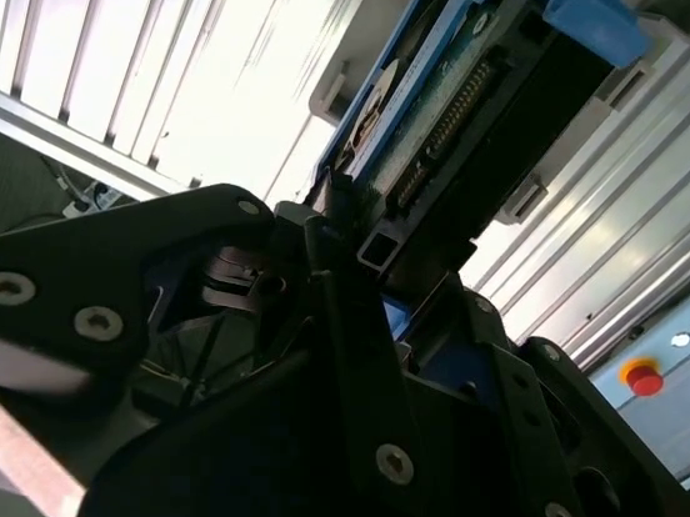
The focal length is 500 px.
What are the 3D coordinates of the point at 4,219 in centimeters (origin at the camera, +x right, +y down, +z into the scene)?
(-99.8, -11.5, 144.2)

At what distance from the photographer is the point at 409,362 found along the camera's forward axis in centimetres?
12.2

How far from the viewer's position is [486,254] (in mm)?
467

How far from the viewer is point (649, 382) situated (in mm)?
462

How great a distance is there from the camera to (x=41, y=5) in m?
0.37

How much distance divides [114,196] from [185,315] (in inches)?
55.90

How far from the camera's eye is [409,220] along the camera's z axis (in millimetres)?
121

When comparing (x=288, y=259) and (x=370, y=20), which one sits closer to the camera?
(x=288, y=259)

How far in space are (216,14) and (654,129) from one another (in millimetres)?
357

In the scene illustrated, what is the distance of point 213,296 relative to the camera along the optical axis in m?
0.11

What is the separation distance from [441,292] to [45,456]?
0.307ft

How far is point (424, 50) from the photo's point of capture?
147mm

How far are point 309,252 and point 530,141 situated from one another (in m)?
0.05

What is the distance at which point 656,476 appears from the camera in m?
0.09

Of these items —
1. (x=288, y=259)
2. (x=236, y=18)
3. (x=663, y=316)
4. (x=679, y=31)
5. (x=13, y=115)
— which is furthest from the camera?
(x=663, y=316)

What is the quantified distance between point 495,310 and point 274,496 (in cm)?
8.0

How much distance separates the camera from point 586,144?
406mm

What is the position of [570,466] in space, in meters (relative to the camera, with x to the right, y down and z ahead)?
(0.043, 0.039, 0.093)

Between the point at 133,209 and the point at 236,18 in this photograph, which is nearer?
the point at 133,209

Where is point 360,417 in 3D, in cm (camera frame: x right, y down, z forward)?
(0.2, 2.2, 6.9)

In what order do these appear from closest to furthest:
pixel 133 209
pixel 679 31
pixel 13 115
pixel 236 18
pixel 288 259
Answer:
pixel 133 209
pixel 288 259
pixel 679 31
pixel 236 18
pixel 13 115

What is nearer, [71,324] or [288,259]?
[71,324]

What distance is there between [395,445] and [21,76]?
0.47 metres
